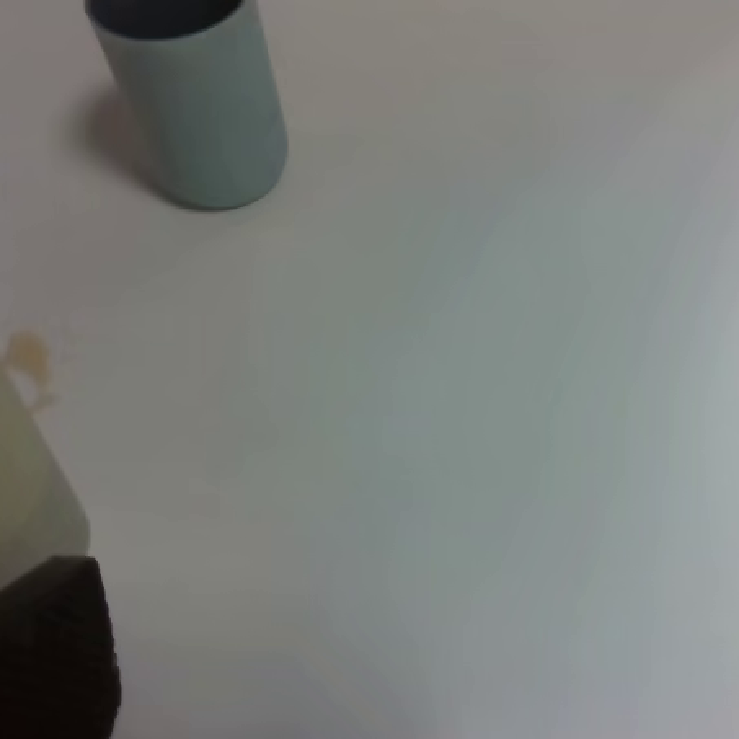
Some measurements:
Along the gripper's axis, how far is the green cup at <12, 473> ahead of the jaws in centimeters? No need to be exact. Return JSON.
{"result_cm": 17}

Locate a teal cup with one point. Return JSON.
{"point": [194, 100]}

